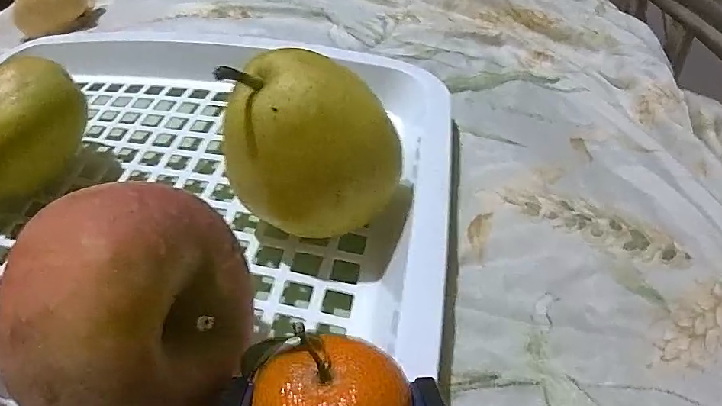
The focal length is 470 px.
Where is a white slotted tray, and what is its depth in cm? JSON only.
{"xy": [374, 281], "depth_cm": 18.1}
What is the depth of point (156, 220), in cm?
10.1
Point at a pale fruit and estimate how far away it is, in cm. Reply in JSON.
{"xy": [311, 140], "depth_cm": 14.8}
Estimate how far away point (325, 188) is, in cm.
15.8
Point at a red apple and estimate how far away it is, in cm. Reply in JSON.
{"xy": [124, 316], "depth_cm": 9.2}
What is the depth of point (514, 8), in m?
0.383
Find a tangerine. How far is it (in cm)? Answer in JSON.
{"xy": [331, 399], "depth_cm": 9.7}
